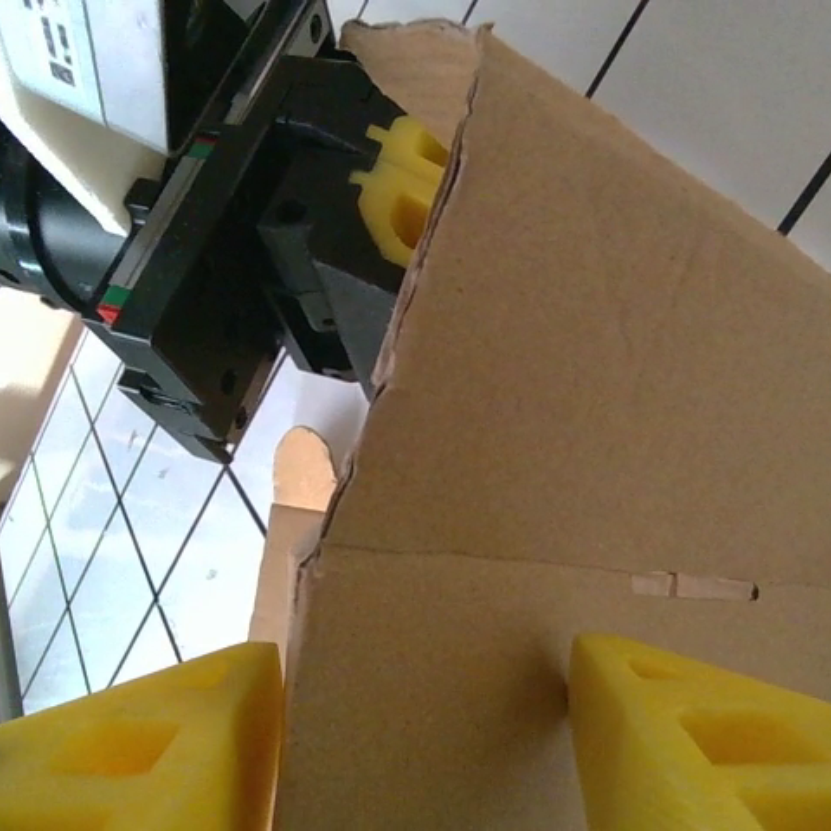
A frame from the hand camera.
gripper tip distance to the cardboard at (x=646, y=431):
4.8 centimetres
